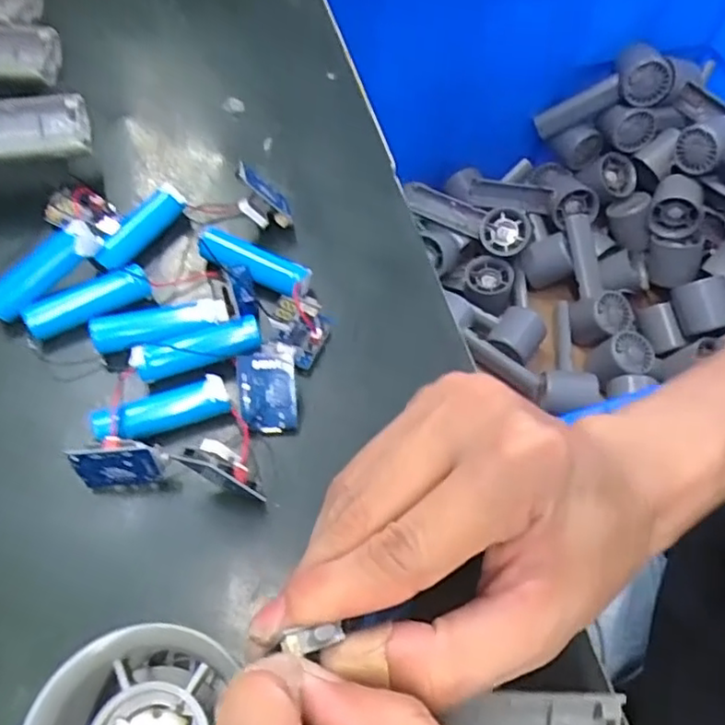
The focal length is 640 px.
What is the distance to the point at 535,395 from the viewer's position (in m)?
0.73

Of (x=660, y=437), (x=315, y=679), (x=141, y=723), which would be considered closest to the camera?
(x=315, y=679)

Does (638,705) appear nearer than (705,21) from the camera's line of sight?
Yes

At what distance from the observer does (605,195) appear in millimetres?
797

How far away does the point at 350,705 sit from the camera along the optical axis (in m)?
0.14

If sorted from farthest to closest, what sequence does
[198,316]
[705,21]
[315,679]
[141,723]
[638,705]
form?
[705,21]
[638,705]
[198,316]
[141,723]
[315,679]

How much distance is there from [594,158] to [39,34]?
664 mm

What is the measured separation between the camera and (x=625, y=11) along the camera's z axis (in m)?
0.71

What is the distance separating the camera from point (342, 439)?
267mm

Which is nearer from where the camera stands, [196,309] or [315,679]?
[315,679]

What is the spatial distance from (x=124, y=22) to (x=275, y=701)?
380mm

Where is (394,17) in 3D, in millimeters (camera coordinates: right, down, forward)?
(35, -372, 693)

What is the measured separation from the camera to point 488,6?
2.209ft

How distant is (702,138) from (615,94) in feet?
0.37

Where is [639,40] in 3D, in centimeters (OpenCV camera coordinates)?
(32.3, -37.4, 74.7)

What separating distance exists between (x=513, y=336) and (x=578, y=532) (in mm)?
583

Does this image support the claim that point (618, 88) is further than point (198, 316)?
Yes

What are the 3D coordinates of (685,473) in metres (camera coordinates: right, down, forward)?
(0.110, 0.038, 0.218)

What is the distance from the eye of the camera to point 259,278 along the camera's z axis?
283 mm

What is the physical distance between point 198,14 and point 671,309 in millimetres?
597

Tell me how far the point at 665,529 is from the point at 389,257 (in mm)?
158

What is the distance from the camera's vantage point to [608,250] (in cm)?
79.2

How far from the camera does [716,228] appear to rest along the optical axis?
742 millimetres
